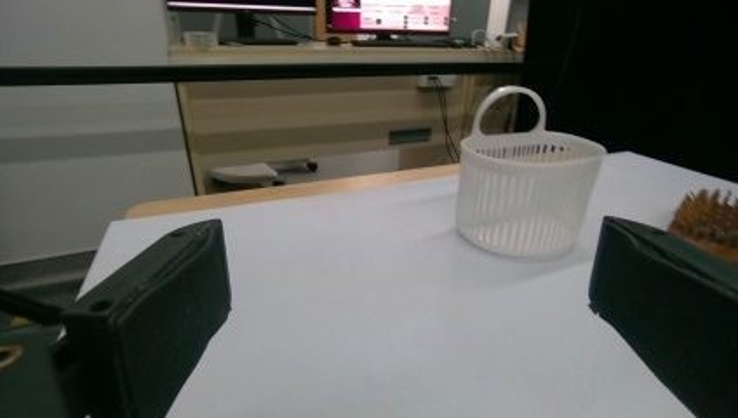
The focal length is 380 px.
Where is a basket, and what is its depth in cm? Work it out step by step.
Pixel: (530, 175)
Edge pixels: (462, 155), (588, 195)
Apparent span = sqrt((588 - 462)**2 + (195 - 155)**2) = 132 px
Real span ~ 11.7 cm
Distance from the camera = focal length * real span / apparent span = 380 * 11.7 / 132 = 33.7 cm
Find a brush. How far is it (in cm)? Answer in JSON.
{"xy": [705, 213], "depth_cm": 38.2}
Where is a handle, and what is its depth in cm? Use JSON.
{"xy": [505, 91], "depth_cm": 36.6}
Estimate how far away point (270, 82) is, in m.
1.36
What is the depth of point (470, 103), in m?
1.71
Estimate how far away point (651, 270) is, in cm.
7.3
